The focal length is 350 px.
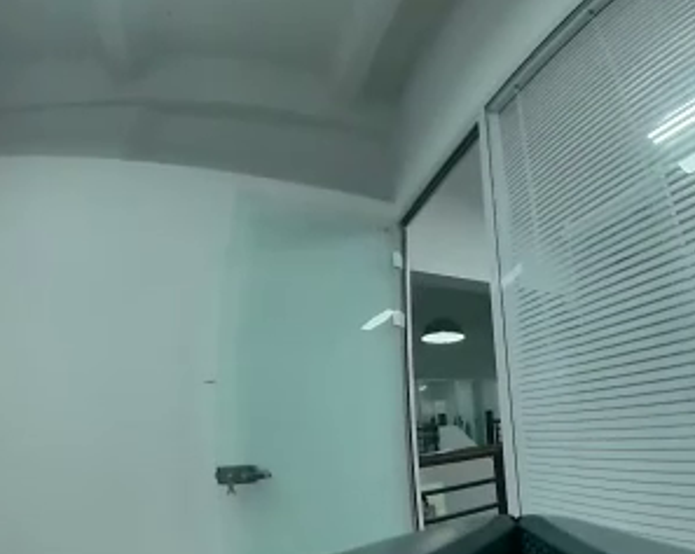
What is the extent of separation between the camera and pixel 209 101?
2.205 metres

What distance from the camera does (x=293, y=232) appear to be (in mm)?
1938

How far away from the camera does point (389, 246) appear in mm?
2002

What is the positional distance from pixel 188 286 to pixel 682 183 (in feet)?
6.160

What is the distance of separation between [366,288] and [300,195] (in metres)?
0.631

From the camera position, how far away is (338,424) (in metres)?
1.600

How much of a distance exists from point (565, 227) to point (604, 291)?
0.217 meters

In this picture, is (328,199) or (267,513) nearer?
(267,513)

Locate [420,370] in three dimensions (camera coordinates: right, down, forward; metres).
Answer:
(0.394, 0.536, 1.969)

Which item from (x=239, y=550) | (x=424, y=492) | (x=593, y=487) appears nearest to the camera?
(x=593, y=487)

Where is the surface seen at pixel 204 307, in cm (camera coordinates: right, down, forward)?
(-66.0, 12.6, 172.6)

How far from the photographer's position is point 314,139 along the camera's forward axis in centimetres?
224.3

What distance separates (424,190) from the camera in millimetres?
1728

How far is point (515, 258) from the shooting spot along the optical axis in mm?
939

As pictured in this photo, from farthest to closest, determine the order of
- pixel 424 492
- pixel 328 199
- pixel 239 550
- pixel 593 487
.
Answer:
pixel 328 199
pixel 424 492
pixel 239 550
pixel 593 487

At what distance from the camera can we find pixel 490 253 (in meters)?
1.058

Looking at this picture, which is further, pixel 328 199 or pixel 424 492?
pixel 328 199

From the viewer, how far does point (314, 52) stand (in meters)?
2.278

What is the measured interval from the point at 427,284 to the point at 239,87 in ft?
5.645

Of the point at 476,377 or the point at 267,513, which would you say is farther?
the point at 476,377

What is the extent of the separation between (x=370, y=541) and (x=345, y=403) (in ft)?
2.168

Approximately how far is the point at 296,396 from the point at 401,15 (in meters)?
2.157

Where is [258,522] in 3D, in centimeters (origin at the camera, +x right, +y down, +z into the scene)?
(-45.7, 100.4, 138.3)
